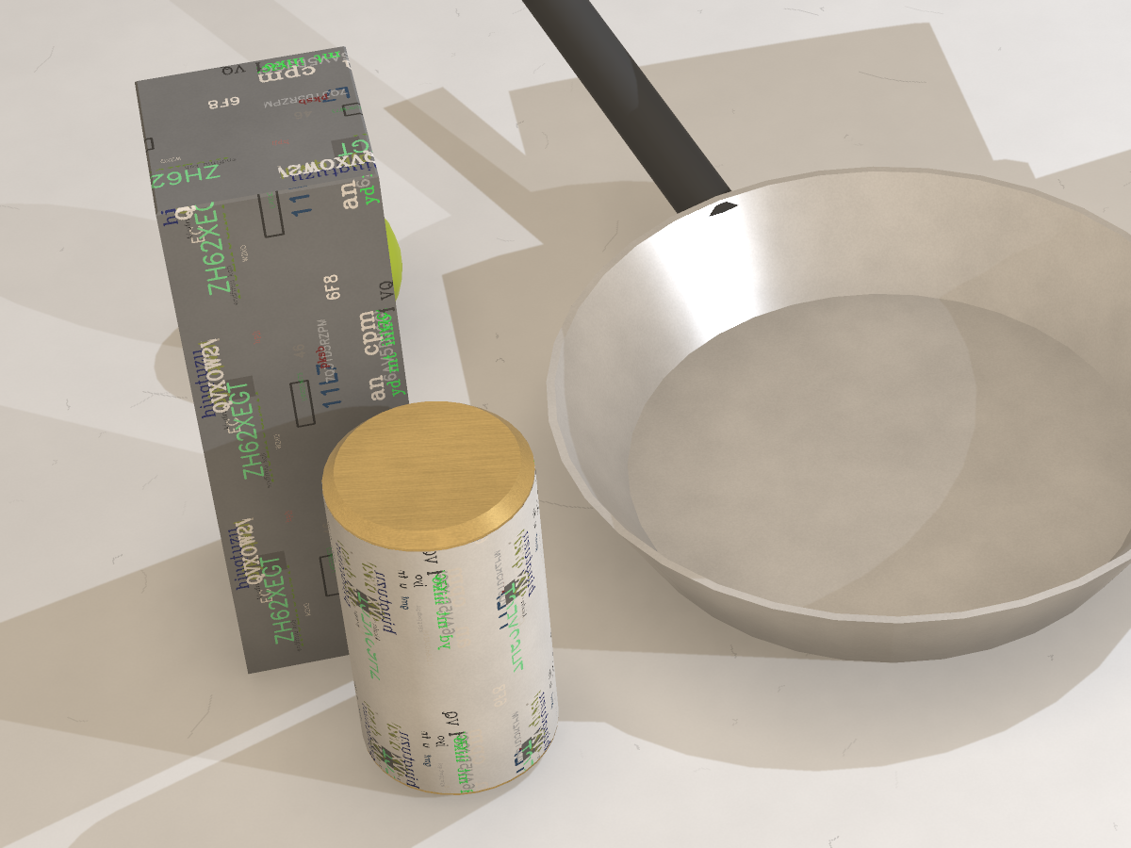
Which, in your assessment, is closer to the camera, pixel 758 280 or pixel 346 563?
pixel 346 563

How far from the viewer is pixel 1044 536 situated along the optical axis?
1022 mm

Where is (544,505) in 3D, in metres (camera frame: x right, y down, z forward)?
(-0.008, 0.030, 1.055)

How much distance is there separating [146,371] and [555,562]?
0.20 m

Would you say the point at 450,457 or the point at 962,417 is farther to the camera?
the point at 962,417

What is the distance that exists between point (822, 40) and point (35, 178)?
1.117 feet

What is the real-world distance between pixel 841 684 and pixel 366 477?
192mm

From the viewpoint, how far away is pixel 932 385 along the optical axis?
1.08 meters

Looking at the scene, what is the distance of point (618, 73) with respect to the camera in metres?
1.15

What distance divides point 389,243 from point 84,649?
19.9 centimetres

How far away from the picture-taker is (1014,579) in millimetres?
1007

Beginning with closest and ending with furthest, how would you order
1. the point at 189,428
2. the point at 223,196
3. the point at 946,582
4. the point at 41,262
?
the point at 223,196, the point at 946,582, the point at 189,428, the point at 41,262

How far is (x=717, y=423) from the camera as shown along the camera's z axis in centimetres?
107.5

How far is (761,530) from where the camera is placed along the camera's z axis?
1033 millimetres

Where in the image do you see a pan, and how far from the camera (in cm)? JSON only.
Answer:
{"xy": [849, 391], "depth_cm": 108.3}

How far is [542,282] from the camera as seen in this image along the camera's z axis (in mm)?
1147

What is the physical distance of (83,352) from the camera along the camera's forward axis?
3.717 ft

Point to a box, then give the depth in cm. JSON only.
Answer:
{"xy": [275, 317], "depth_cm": 90.0}

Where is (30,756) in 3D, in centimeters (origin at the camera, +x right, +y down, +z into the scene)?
(-18.0, 11.2, 98.1)
